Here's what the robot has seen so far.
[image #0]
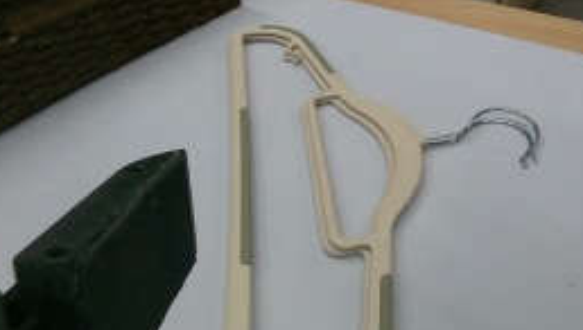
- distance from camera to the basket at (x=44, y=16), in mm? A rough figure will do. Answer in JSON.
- {"result_mm": 421}
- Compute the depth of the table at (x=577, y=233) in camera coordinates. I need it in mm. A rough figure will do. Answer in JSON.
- {"result_mm": 258}
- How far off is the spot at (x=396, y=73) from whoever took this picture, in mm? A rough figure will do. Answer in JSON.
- {"result_mm": 404}
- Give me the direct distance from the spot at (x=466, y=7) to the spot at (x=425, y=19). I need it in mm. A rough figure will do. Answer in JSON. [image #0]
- {"result_mm": 77}
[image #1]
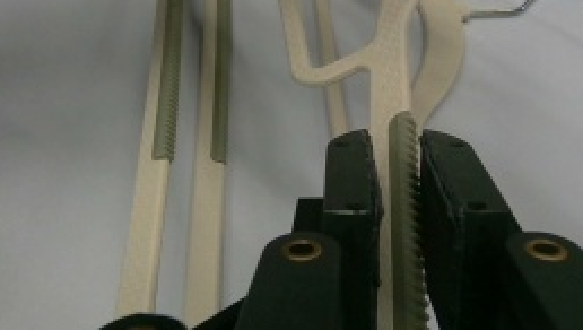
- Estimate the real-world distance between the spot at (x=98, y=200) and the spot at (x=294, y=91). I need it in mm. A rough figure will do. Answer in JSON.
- {"result_mm": 90}
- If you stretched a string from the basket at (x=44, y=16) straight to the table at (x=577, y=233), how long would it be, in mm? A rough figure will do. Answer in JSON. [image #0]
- {"result_mm": 426}
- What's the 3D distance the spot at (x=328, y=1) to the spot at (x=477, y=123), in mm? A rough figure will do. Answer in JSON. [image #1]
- {"result_mm": 99}
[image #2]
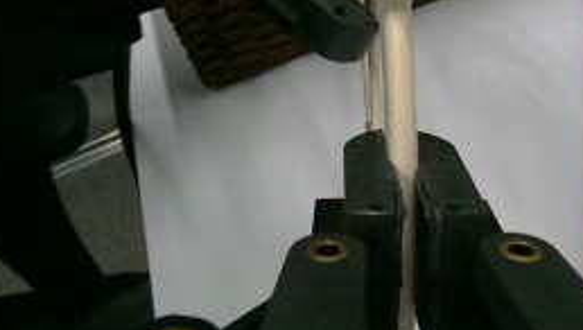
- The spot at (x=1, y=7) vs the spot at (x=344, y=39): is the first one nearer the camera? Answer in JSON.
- {"result": false}
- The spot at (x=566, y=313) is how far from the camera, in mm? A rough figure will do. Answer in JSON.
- {"result_mm": 57}
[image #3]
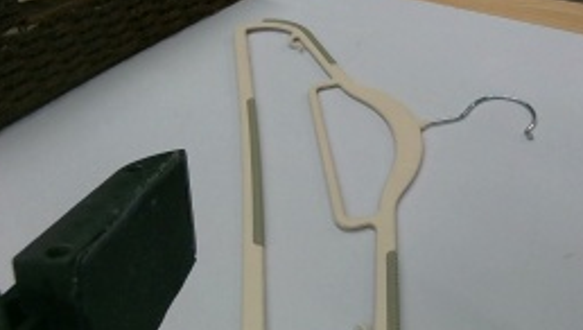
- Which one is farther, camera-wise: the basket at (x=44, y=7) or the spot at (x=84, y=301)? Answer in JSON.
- {"result": "basket at (x=44, y=7)"}
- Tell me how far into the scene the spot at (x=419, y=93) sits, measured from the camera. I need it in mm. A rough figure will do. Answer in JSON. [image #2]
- {"result_mm": 325}
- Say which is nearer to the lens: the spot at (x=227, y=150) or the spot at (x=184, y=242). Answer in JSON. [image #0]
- {"result": "spot at (x=184, y=242)"}
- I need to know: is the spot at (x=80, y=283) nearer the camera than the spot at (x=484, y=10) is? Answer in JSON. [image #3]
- {"result": true}
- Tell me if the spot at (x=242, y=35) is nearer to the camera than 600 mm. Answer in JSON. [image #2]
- {"result": true}
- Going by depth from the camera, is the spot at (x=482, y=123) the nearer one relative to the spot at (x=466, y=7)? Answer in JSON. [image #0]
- {"result": true}
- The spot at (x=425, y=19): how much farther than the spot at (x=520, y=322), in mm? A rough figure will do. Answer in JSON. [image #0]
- {"result_mm": 238}
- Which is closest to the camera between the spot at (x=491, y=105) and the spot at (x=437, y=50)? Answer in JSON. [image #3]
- {"result": "spot at (x=491, y=105)"}
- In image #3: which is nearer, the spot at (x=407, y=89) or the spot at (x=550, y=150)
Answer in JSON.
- {"result": "spot at (x=550, y=150)"}
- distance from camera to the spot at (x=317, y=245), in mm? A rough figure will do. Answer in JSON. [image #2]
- {"result_mm": 76}
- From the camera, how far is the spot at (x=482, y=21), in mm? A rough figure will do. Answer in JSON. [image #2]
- {"result_mm": 354}
